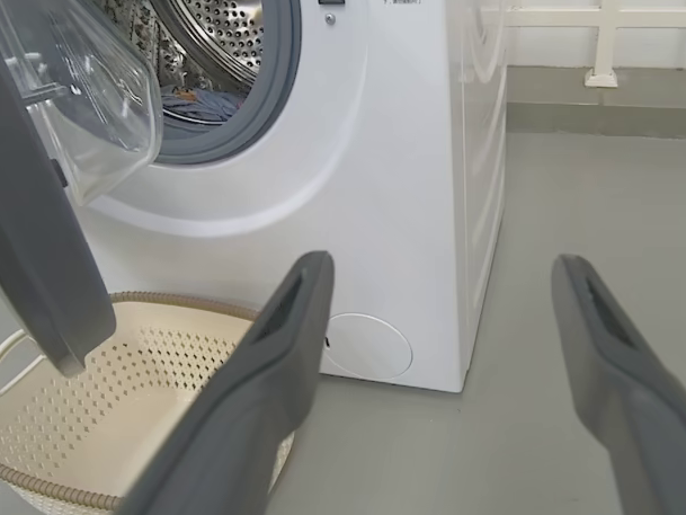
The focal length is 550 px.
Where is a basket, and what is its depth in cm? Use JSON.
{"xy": [89, 416], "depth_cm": 58.6}
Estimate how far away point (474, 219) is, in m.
0.579
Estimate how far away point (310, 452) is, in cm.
55.5
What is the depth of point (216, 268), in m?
0.565
